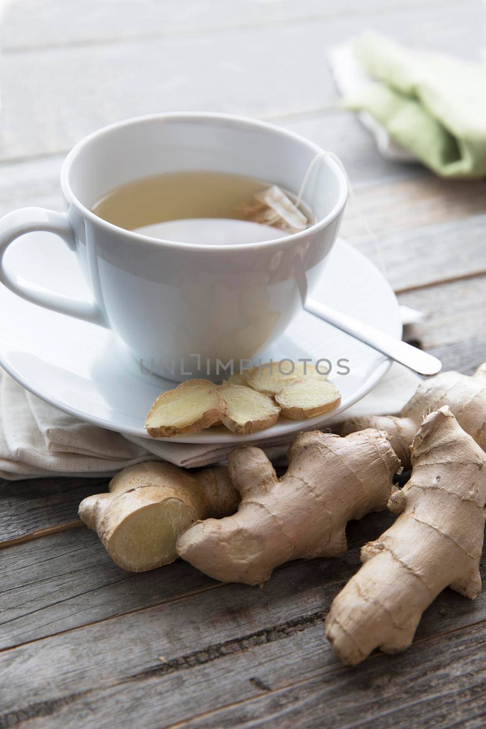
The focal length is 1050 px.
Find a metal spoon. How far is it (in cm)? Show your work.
Location: (368, 332)
Edges: (295, 274), (438, 373)
Size in the image = sqrt((438 - 295)**2 + (373 - 274)**2) = 174 px
Physical size ~ 6.1 cm
Depth = focal length * physical size / size in the image = 1050 * 6.1 / 174 = 36.8 cm
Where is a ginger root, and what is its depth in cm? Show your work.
Location: (293, 506)
Edges: (192, 563), (391, 449)
Size in the image = sqrt((391 - 192)**2 + (563 - 449)**2) = 229 px
Physical size ~ 7.3 cm
Depth = focal length * physical size / size in the image = 1050 * 7.3 / 229 = 33.5 cm
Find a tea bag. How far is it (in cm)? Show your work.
Location: (273, 211)
Edges: (243, 202), (307, 220)
Size in the image = sqrt((307 - 243)**2 + (220 - 202)**2) = 66 px
Physical size ~ 2.5 cm
Depth = focal length * physical size / size in the image = 1050 * 2.5 / 66 = 39.8 cm
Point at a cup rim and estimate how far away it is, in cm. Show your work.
Location: (194, 245)
Edges: (60, 173), (347, 195)
Size in the image = sqrt((347 - 60)**2 + (195 - 173)**2) = 288 px
Physical size ~ 9.7 cm
Depth = focal length * physical size / size in the image = 1050 * 9.7 / 288 = 35.4 cm
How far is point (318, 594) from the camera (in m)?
0.325
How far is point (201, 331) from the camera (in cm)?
35.4
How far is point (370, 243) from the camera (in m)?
0.478
